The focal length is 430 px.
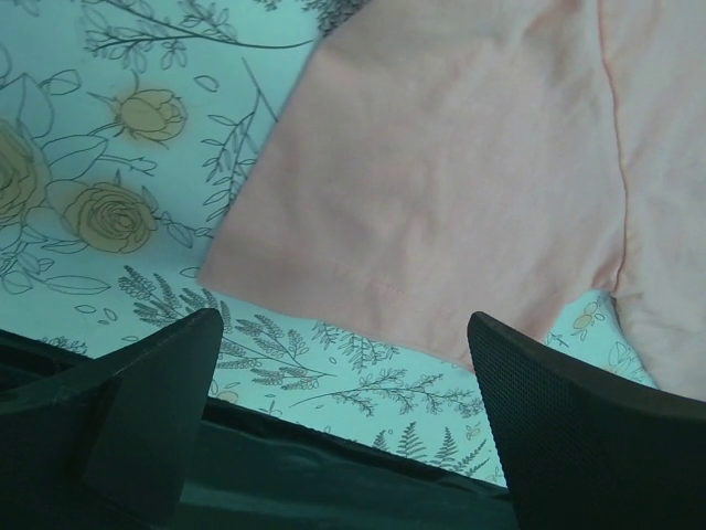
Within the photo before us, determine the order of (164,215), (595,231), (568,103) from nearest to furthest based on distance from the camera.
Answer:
1. (164,215)
2. (568,103)
3. (595,231)

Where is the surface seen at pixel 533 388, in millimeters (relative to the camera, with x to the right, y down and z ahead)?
(43, 27, 98)

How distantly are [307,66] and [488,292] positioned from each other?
0.141 metres

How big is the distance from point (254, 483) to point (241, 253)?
0.157m

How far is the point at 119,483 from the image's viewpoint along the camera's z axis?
86 mm

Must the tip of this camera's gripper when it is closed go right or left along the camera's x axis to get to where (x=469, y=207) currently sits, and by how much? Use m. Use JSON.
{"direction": "right", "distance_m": 0.056}

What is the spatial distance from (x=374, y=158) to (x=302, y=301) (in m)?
0.069

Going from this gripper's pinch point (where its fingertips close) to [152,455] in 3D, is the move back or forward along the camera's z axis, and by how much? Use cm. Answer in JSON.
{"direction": "back", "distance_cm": 4.9}

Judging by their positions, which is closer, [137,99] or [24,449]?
[24,449]

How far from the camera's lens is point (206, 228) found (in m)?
0.160

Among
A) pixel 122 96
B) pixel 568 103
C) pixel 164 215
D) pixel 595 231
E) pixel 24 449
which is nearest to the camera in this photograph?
pixel 24 449

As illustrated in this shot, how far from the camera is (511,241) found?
206mm

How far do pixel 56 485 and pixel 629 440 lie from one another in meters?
0.090

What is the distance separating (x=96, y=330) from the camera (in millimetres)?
171

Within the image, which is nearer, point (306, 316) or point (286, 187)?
point (286, 187)

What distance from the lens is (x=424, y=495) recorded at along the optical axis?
12.68 inches

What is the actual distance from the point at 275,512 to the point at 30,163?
244mm

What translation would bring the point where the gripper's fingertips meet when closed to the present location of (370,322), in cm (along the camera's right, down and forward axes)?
(1.4, 0.8, 6.0)

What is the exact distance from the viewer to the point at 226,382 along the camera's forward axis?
8.05 inches

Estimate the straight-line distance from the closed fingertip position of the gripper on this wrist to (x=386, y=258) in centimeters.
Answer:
5.2

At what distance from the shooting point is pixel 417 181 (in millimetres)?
175

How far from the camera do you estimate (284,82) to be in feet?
0.462

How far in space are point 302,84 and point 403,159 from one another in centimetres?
4.8

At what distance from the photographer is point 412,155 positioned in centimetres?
16.7

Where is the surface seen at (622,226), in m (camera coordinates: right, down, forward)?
(0.145, -0.022, 0.223)

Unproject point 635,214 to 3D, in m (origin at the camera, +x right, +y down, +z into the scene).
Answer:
(0.151, -0.028, 0.221)

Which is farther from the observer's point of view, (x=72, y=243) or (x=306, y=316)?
(x=306, y=316)
